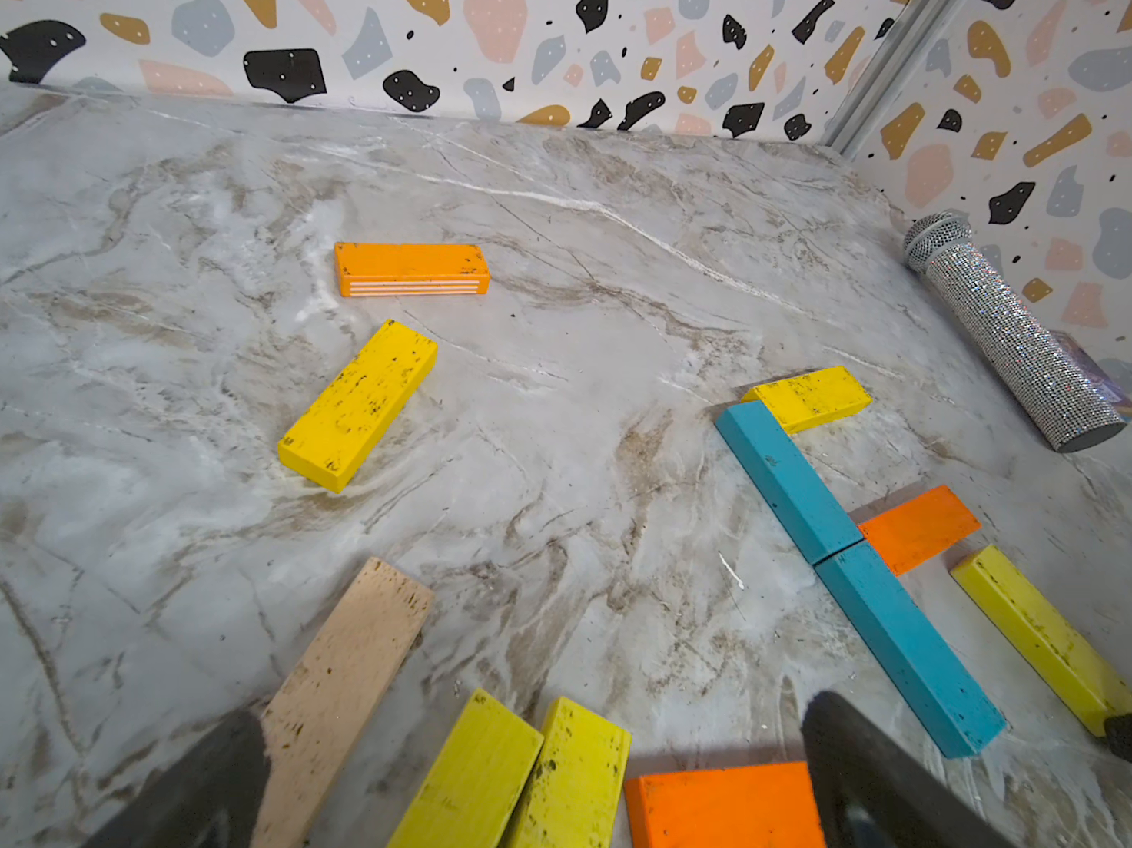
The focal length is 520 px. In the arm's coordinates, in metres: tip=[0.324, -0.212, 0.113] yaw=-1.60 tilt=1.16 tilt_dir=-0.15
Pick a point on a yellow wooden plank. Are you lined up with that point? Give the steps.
Yellow wooden plank: pixel (455, 819)
Where the gripper would land if lowered straight down: (443, 796)
Offset right in the image: about 0.004 m
Offset up in the image: about -0.006 m
Image right, in the arm's axes = (cos(yaw), sin(yaw)) = (cos(-1.60), sin(-1.60)) = (-0.029, -1.000)
Image up, in the arm's axes = (-sin(yaw), cos(yaw)) = (1.000, -0.029)
Move = offset right * image right + offset up * image up = 0.004 * (-0.029, -1.000) + (-0.006) * (1.000, -0.029) = (-0.006, -0.004) m
Target = tip + move = (0.324, -0.212) + (-0.006, -0.004) = (0.318, -0.216) m
Distance to move = sqrt((-0.006)^2 + (-0.004)^2) = 0.007 m
Lined up (within 0.02 m)? 0.007 < 0.02, so yes
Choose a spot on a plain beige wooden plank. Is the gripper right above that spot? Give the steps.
Plain beige wooden plank: pixel (321, 707)
Where the gripper would land if lowered straight down: (443, 796)
Offset right in the image: about -0.042 m
Offset up in the image: about 0.022 m
Image right, in the arm's axes = (cos(yaw), sin(yaw)) = (cos(-1.60), sin(-1.60)) = (-0.029, -1.000)
Image up, in the arm's axes = (-sin(yaw), cos(yaw)) = (1.000, -0.029)
Move = offset right * image right + offset up * image up = -0.042 * (-0.029, -1.000) + 0.022 * (1.000, -0.029) = (0.023, 0.041) m
Target = tip + move = (0.324, -0.212) + (0.023, 0.041) = (0.347, -0.171) m
Distance to move = sqrt(0.023^2 + 0.041^2) = 0.047 m
Lined up (within 0.02 m)? 0.047 >= 0.02, so no
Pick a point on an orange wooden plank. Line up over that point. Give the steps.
Orange wooden plank: pixel (931, 522)
Where the gripper would land if lowered straight down: (443, 796)
Offset right in the image: about 0.261 m
Offset up in the image: about 0.126 m
Image right, in the arm's axes = (cos(yaw), sin(yaw)) = (cos(-1.60), sin(-1.60)) = (-0.029, -1.000)
Image up, in the arm's axes = (-sin(yaw), cos(yaw)) = (1.000, -0.029)
Move = offset right * image right + offset up * image up = 0.261 * (-0.029, -1.000) + 0.126 * (1.000, -0.029) = (0.118, -0.265) m
Target = tip + move = (0.324, -0.212) + (0.118, -0.265) = (0.442, -0.477) m
Distance to move = sqrt(0.118^2 + (-0.265)^2) = 0.290 m
Lined up before the move (within 0.02 m)? 0.290 >= 0.02, so no
